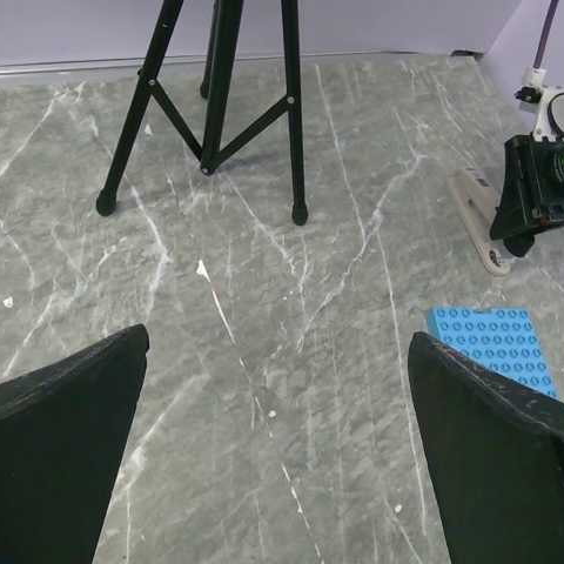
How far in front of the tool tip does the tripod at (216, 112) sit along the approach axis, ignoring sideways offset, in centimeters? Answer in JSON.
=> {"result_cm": 33.7}
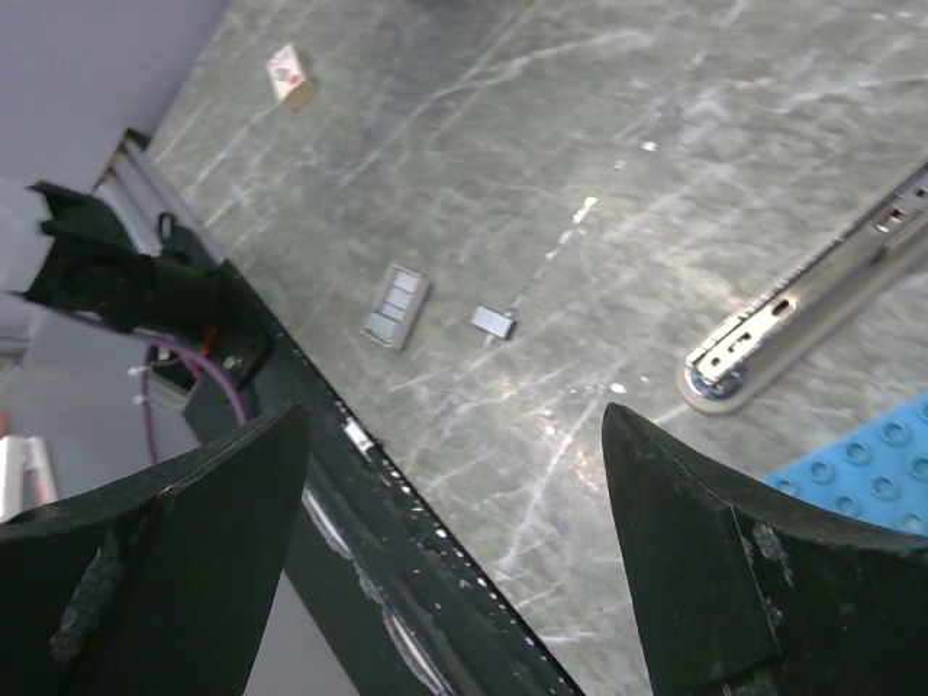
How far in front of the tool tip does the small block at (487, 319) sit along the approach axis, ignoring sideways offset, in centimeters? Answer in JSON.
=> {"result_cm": 16.2}
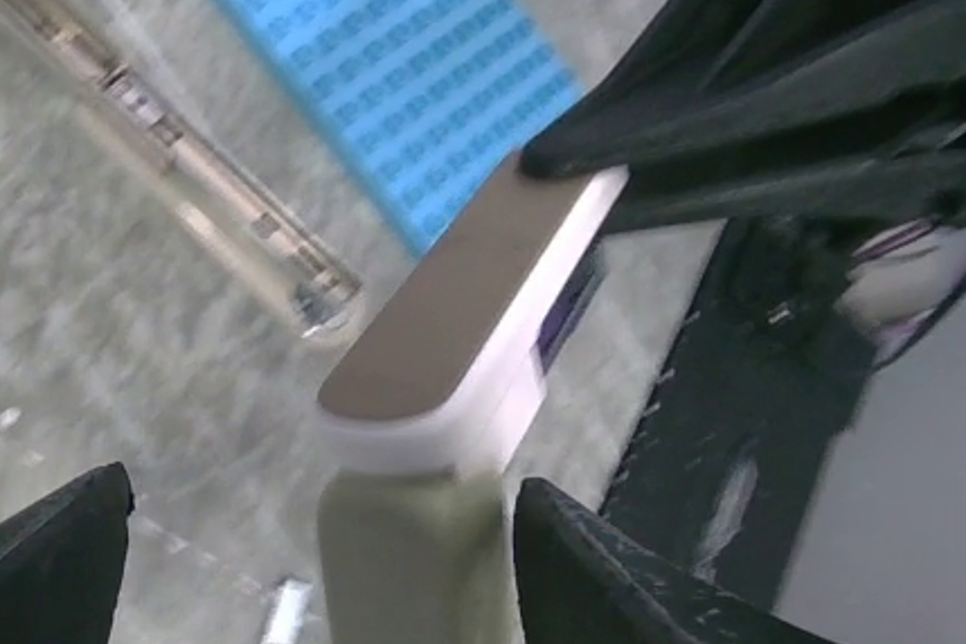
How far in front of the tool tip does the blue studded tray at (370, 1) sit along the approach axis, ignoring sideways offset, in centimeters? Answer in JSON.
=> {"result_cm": 31.7}
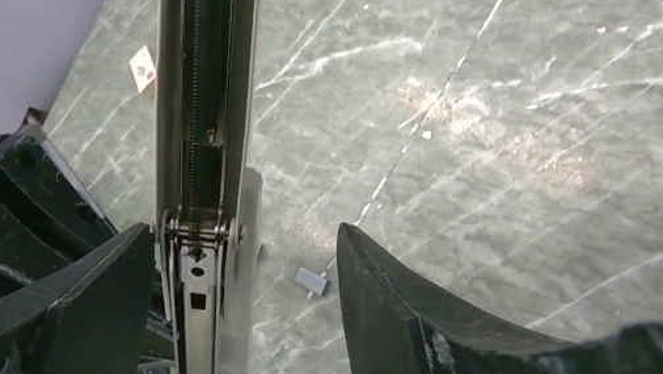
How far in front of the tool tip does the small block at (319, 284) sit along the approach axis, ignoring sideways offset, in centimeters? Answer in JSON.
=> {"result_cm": 10.3}
